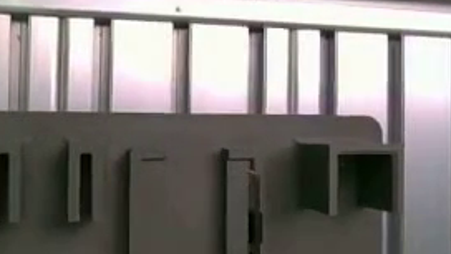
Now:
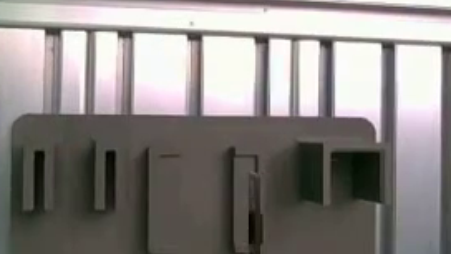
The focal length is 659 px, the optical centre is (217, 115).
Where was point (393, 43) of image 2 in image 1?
[401, 34]
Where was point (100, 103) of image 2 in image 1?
[74, 99]
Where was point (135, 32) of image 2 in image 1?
[114, 19]
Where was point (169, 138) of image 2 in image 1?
[154, 139]
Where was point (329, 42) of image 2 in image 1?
[330, 32]
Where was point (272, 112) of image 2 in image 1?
[269, 109]
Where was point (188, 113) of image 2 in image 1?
[174, 111]
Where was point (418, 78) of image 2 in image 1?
[427, 74]
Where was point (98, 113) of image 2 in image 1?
[72, 111]
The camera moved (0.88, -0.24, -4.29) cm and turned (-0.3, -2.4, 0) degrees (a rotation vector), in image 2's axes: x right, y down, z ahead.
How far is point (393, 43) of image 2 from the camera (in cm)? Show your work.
Same point in image 1: (401, 34)
Lens distortion: small
Without the rotation = (401, 34) rotated by (0.3, 2.4, 0) degrees = (431, 29)
Disparity in x = 431 − 393 = 38 px
Pixels from centre = 431 − 217 = 214 px
Depth = (focal length × move right − pixels from centre × move ahead) ÷ disparity = (659 × 0.88 − 214 × (-4.29)) ÷ 38 = (579.92 − (-918.06)) ÷ 38 = 1497.98 ÷ 38 = 39.4 cm
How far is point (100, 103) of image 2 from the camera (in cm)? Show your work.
Same point in image 1: (74, 99)
Lens distortion: small
Without the rotation = (74, 99) rotated by (0.3, 2.4, 0) degrees = (103, 96)
Disparity in y = 96 − 103 = -7 px, too small to triangulate
Depth by eye ≈ 36.5 cm
